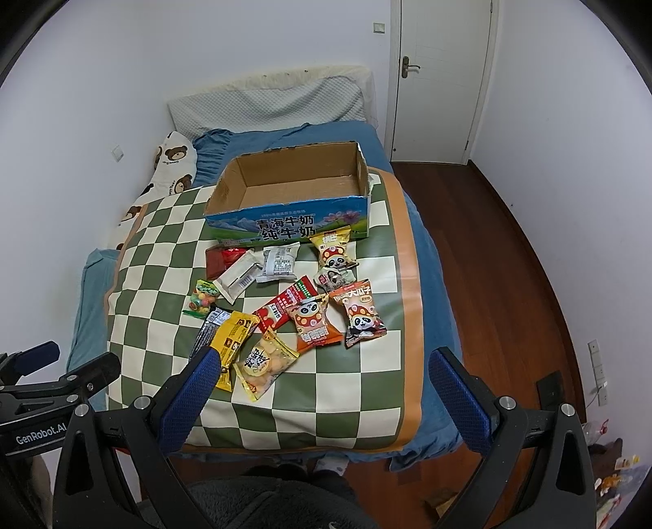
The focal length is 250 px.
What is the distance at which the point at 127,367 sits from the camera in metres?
0.409

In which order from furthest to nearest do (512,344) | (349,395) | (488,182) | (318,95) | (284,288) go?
(488,182) > (318,95) > (512,344) > (284,288) > (349,395)

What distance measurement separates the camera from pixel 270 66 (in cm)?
127.9

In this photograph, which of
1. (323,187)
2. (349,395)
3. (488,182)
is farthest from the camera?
(488,182)

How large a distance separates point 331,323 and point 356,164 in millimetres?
428

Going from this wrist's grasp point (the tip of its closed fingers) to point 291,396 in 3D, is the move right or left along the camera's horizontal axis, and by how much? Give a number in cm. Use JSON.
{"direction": "left", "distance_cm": 5.3}

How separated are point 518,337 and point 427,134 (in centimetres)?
179.0

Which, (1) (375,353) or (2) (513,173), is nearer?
(1) (375,353)

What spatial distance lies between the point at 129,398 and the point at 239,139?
171.4cm

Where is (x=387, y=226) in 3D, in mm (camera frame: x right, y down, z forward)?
(139, -108, 524)

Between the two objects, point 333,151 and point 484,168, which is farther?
point 484,168

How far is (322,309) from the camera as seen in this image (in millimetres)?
449

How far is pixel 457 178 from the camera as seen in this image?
6.444 feet

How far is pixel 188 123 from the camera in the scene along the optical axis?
1.477m

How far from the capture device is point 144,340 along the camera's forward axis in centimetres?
44.2

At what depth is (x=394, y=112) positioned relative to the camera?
1.671 meters

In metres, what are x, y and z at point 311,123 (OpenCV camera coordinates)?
(-0.083, -1.138, 1.623)

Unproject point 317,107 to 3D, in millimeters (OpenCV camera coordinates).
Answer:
(-37, -1224, 1531)

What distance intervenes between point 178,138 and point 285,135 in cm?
77.0

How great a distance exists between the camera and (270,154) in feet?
1.967

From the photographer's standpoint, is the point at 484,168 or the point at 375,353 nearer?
the point at 375,353

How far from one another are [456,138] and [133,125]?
2597 millimetres

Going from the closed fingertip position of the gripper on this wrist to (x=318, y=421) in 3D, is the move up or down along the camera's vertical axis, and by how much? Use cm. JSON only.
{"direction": "down", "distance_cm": 21.4}

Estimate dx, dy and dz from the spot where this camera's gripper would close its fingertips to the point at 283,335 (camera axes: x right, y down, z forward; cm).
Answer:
(-7.2, 7.2, 31.4)

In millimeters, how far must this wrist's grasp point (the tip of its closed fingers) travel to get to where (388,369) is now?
316

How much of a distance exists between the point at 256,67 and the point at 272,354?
1852 mm

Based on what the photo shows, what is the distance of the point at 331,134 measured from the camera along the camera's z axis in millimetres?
1499
